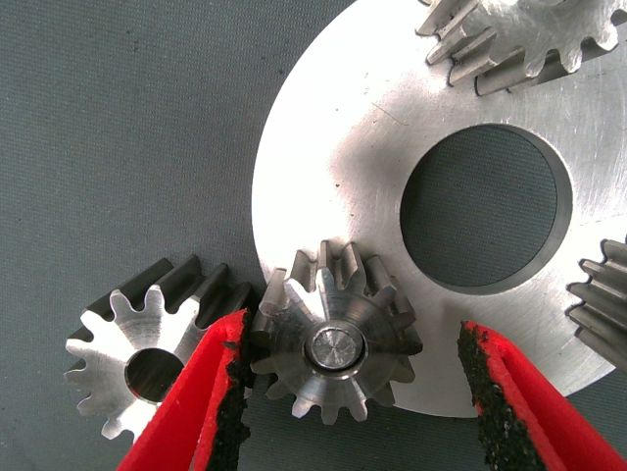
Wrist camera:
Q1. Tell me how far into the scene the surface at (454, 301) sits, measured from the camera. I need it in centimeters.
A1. I'd say 11.9 centimeters.

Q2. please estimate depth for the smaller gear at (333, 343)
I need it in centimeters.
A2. That's 8.7 centimeters.

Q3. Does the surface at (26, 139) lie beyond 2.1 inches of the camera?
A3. Yes

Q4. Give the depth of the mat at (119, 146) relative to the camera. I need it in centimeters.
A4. About 11.5 centimeters from the camera.

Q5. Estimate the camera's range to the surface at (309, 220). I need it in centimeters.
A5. It's roughly 10.6 centimeters from the lens.

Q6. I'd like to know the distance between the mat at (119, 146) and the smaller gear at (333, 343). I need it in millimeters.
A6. 87 millimeters or so.

